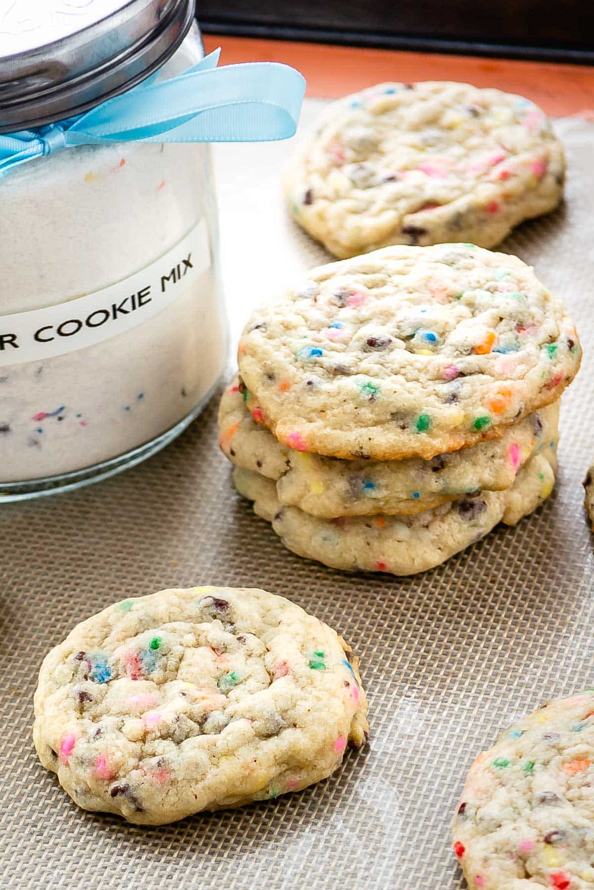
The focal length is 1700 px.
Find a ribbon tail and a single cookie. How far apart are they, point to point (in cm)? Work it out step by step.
Ribbon tail: pixel (203, 109), depth ≈ 36.6 cm
Single cookie: pixel (406, 354), depth ≈ 37.3 cm
Offset in the image plane ≈ 6.9 cm
Depth offset = 37.3 - 36.6 = 0.7 cm
Total distance = √(offset in the image plane² + depth offset²) = √(6.9² + 0.7²) = 6.9 cm
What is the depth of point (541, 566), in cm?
39.4
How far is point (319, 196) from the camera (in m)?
0.467
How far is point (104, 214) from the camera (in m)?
0.367
